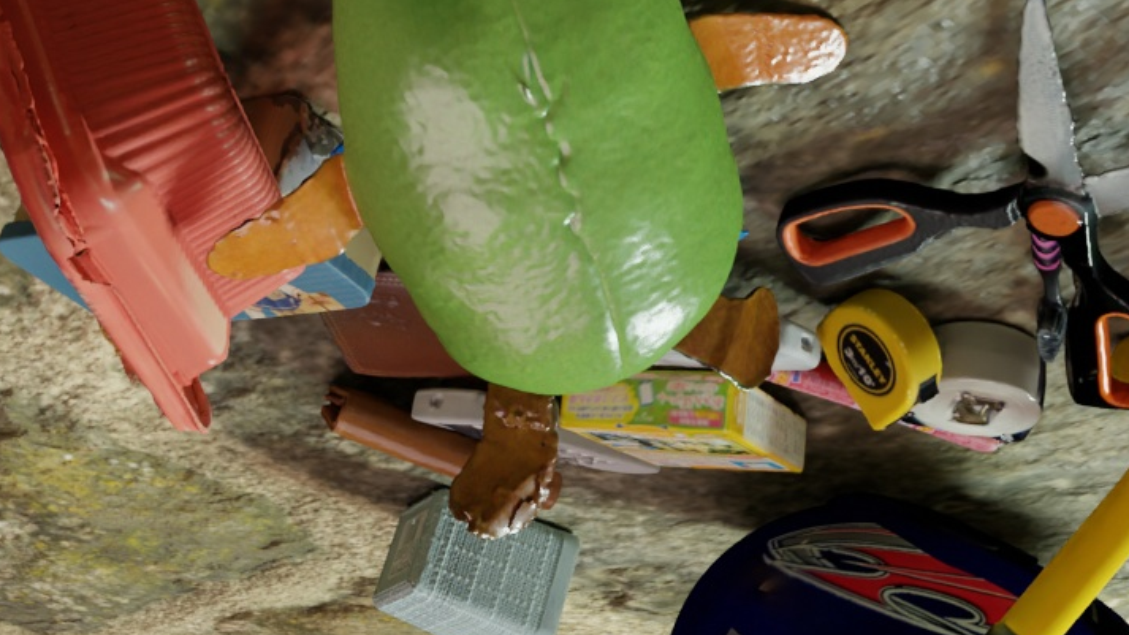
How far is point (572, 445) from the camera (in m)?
0.795
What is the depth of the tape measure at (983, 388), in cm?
67.9
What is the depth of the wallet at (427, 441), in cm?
84.1
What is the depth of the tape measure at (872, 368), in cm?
65.1
